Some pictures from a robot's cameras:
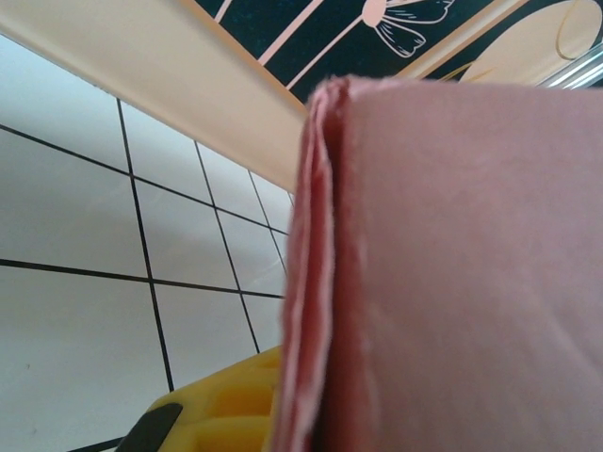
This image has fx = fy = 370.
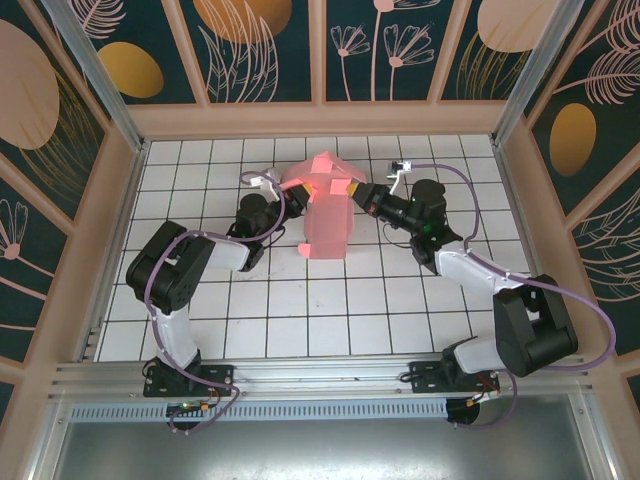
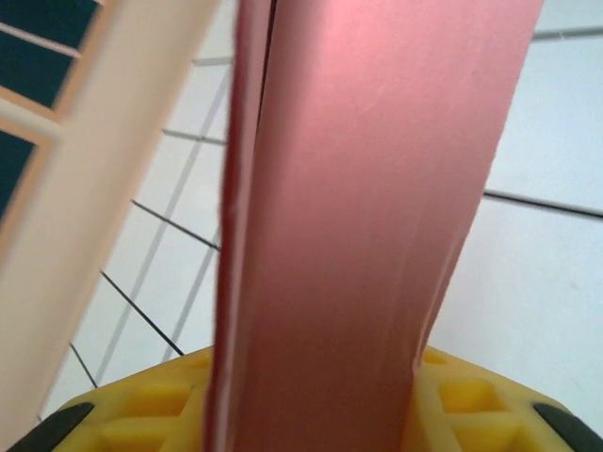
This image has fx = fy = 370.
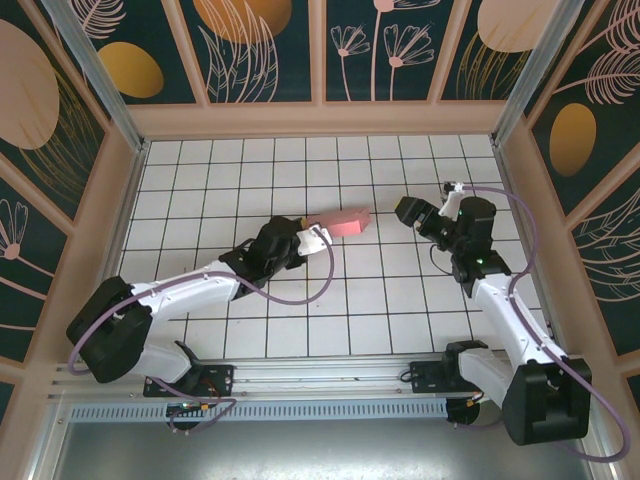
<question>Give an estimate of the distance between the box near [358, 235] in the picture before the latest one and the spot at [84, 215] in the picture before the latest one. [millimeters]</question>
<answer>Around 511 millimetres.</answer>
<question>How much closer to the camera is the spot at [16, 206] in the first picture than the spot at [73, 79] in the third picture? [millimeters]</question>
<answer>218 millimetres.</answer>
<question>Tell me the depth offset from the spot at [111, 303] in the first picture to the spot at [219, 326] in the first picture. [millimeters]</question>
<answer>Around 70 millimetres.</answer>
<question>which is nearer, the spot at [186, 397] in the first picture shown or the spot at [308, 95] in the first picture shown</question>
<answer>The spot at [186, 397] in the first picture shown.</answer>
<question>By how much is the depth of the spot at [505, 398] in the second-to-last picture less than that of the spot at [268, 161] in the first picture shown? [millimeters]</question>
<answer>498 millimetres.</answer>
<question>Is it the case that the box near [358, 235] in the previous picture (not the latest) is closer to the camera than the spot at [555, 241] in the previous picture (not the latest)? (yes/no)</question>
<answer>Yes.</answer>
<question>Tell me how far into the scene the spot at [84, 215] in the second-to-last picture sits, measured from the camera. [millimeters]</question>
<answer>Around 483 millimetres.</answer>
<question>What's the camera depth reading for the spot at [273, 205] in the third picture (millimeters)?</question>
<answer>Around 62 millimetres.</answer>
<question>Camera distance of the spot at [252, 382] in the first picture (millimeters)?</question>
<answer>Around 72 millimetres.</answer>
